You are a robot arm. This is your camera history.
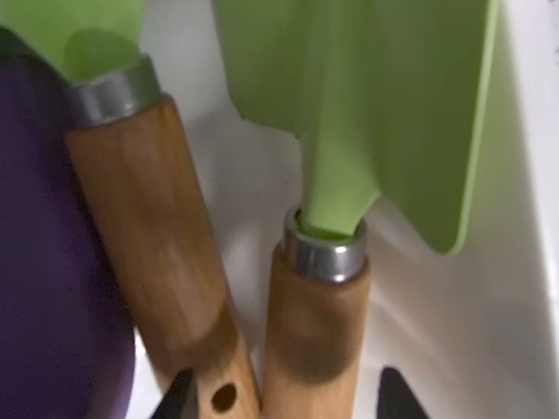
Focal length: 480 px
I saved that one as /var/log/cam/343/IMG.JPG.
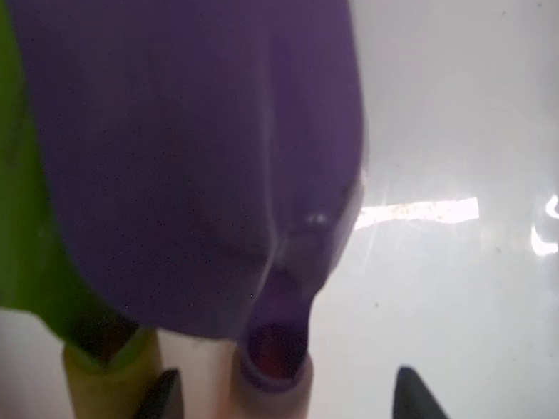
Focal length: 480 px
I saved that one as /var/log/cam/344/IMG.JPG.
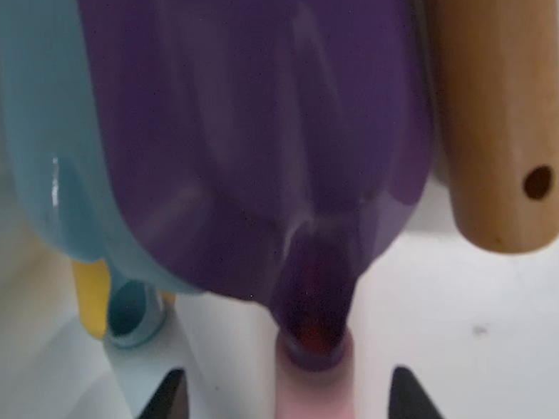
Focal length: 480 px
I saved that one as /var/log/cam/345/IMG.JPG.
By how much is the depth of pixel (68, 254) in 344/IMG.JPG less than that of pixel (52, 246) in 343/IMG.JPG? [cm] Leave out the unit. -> 2.3
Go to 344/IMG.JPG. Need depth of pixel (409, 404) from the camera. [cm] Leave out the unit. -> 8.9
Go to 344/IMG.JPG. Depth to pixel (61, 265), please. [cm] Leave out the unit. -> 7.5
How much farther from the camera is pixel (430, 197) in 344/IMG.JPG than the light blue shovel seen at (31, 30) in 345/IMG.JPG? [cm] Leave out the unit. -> 3.4
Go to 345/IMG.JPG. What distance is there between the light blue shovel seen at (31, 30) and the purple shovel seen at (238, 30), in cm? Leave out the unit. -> 4.6
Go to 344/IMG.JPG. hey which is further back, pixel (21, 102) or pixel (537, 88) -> pixel (537, 88)
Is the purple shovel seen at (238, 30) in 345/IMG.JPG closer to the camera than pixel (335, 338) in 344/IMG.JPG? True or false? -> true
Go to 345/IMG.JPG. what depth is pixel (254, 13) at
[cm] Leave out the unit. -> 7.1
